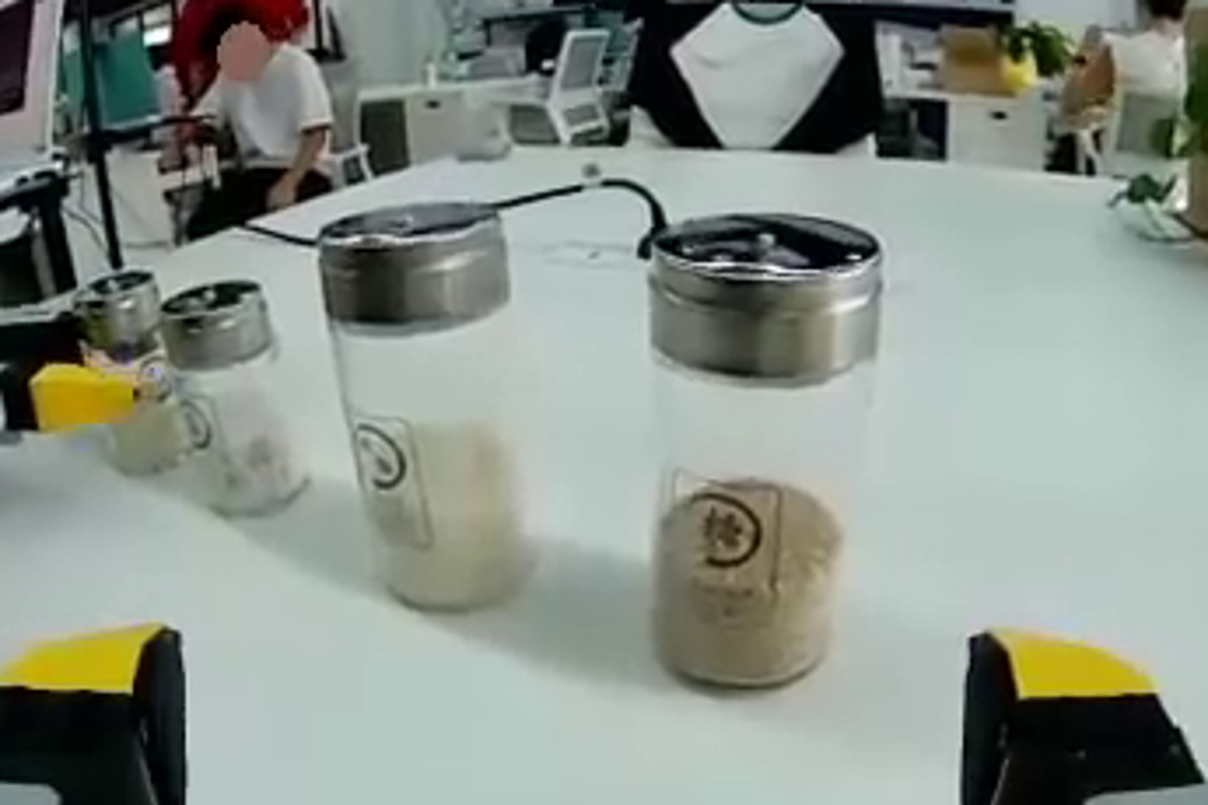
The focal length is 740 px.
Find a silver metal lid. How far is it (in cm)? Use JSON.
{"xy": [765, 295], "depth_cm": 14.2}
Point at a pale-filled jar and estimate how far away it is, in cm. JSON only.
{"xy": [218, 337], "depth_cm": 24.9}
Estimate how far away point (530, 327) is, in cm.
45.5
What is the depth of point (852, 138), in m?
1.170
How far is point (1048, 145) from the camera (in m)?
2.316
